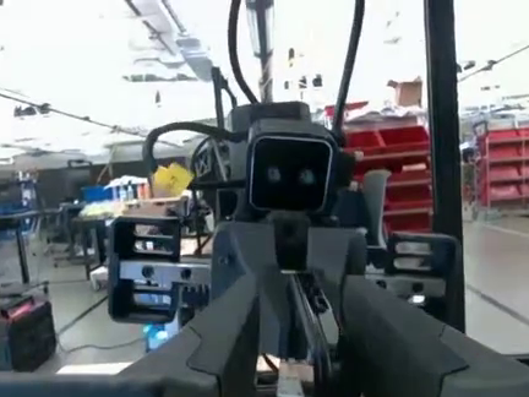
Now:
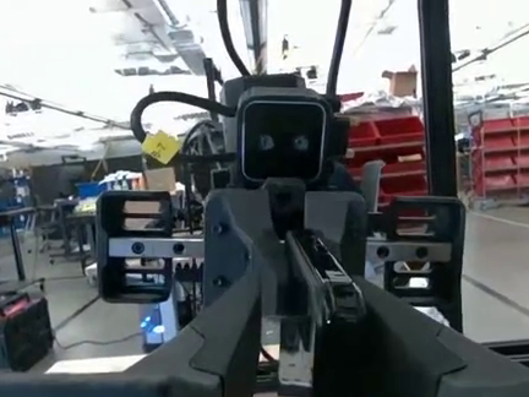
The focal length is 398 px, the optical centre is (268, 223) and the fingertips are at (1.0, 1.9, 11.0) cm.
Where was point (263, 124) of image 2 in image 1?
[271, 157]
